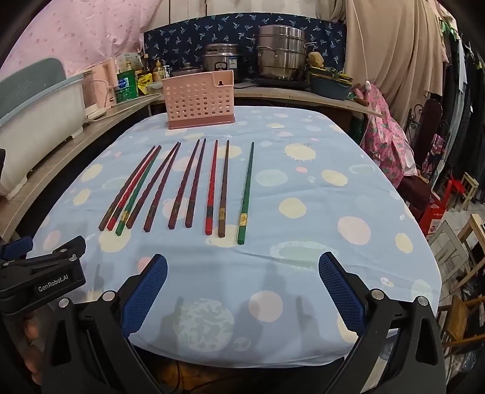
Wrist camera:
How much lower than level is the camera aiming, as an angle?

41 deg

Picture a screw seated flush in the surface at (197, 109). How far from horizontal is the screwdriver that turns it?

1 deg

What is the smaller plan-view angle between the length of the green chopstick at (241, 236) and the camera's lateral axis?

85 deg

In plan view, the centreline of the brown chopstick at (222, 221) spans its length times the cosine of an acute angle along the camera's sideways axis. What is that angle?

88 deg

